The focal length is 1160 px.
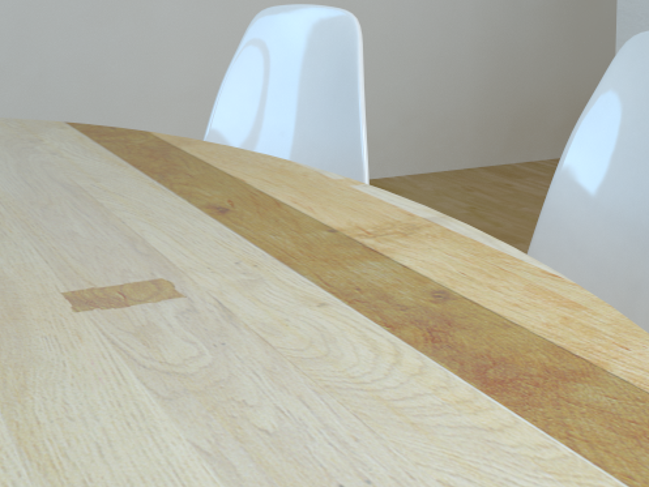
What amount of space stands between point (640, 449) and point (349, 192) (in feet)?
2.45

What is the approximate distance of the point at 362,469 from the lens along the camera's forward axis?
663mm

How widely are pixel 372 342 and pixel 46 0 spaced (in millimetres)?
3762

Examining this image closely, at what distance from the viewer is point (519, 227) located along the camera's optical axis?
13.6 ft

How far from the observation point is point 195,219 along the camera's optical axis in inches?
49.7

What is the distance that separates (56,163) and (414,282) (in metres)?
0.75

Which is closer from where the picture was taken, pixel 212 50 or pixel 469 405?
pixel 469 405

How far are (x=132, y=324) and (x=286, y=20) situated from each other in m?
1.42

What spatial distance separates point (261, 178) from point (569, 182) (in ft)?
1.56

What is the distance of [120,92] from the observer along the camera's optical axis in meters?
4.53

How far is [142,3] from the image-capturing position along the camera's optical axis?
4.49 meters

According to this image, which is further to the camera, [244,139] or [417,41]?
[417,41]

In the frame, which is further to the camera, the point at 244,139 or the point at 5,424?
the point at 244,139

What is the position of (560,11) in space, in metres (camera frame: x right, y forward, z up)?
(1.09, 5.25, 1.08)

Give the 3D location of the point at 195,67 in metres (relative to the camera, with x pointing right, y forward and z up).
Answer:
(-0.51, 4.62, 0.70)

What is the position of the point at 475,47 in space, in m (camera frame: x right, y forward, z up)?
(0.68, 5.11, 0.88)

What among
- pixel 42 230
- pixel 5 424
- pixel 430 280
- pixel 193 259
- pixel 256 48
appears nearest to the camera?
pixel 5 424

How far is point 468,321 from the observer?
2.97 ft

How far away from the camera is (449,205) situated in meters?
4.52

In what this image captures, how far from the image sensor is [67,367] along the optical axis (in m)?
0.84

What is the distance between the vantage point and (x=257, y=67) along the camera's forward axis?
2290 millimetres

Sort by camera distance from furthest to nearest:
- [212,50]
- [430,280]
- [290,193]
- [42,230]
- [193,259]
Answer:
1. [212,50]
2. [290,193]
3. [42,230]
4. [193,259]
5. [430,280]

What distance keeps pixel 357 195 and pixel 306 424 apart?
66 centimetres
